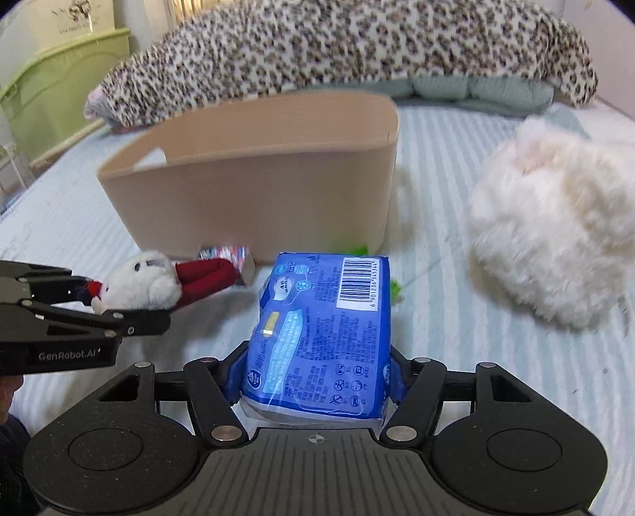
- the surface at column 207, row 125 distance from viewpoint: 35 centimeters.
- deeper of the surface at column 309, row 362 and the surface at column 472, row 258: The surface at column 472, row 258.
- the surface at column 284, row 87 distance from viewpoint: 59 centimeters.
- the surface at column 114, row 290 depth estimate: 17 centimeters.
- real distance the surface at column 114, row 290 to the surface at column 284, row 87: 63 centimeters.
